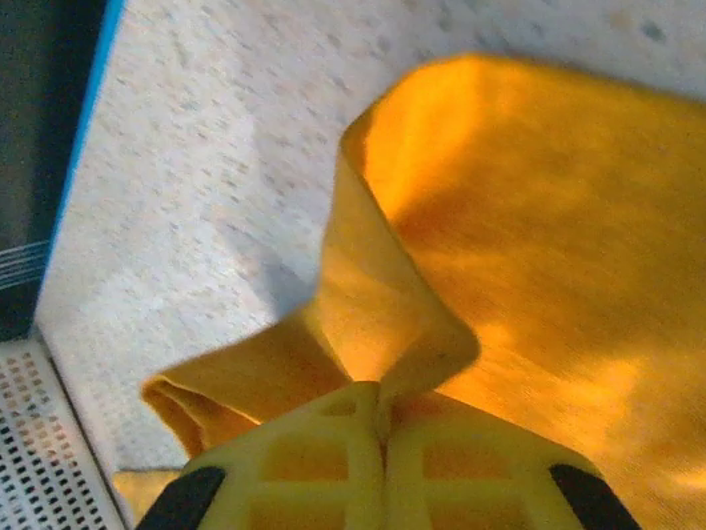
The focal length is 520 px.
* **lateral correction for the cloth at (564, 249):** right
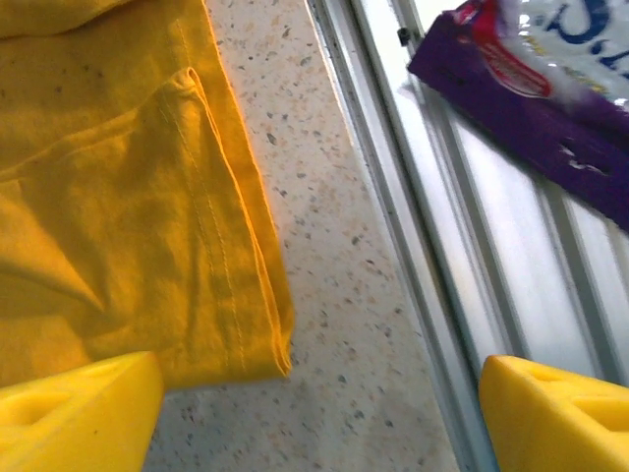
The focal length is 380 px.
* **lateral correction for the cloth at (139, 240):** left
